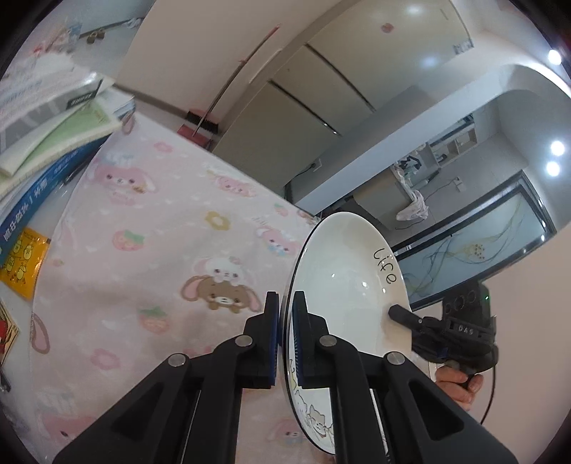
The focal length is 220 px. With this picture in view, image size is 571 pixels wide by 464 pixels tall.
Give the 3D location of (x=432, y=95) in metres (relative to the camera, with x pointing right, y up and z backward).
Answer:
(0.933, 0.926, -0.921)

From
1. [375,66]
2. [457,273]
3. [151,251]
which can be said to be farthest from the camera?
[457,273]

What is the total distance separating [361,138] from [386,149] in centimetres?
19.7

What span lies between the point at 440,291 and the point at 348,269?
7.231 feet

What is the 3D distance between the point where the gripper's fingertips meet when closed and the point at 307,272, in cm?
2.7

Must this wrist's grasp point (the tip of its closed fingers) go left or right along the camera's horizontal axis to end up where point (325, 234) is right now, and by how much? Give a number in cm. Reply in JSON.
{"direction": "right", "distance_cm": 3.1}

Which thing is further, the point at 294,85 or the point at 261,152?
the point at 261,152

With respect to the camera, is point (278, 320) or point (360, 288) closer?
point (278, 320)

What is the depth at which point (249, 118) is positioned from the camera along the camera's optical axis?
0.947m

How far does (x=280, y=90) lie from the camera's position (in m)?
0.834

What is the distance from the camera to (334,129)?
103.4cm

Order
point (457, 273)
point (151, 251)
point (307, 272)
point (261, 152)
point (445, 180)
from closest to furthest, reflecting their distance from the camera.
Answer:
point (307, 272) < point (151, 251) < point (261, 152) < point (457, 273) < point (445, 180)

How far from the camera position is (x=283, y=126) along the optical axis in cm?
100.9

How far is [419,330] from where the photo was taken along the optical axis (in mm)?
199

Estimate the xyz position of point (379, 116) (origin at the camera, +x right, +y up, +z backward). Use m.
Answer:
(0.649, 0.855, -1.236)

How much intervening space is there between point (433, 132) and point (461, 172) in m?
1.083

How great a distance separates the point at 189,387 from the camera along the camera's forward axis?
0.190 ft

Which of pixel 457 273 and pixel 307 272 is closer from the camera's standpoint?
pixel 307 272

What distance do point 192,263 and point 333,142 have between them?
1123 mm

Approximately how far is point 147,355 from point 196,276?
96 mm

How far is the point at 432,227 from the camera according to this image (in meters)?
1.878

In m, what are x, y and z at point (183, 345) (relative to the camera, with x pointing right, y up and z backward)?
(-0.092, -0.094, -0.166)

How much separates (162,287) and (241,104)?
1.109 metres

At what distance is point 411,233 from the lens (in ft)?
6.697

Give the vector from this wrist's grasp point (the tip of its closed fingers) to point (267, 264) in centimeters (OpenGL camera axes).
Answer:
(-2.3, 0.4, -15.6)

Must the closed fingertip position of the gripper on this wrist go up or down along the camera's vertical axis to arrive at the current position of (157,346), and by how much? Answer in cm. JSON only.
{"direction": "down", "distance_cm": 5.6}

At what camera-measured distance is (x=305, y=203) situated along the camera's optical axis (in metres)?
1.681
